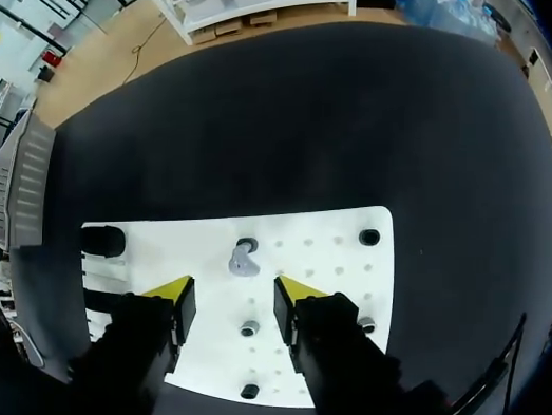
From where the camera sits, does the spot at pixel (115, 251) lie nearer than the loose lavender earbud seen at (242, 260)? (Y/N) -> N
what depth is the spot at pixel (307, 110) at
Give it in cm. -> Looking through the camera, the spot at pixel (307, 110) is about 16.2 cm away.
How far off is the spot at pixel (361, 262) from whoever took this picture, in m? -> The range from the camera to the spot at pixel (361, 262) is 0.137 m.
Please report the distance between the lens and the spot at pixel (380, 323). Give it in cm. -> Measured from the camera, the spot at pixel (380, 323) is 12.9 cm away.
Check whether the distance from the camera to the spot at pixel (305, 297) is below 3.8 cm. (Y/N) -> N
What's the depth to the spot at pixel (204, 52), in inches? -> The spot at pixel (204, 52) sits 7.6 in from the camera.
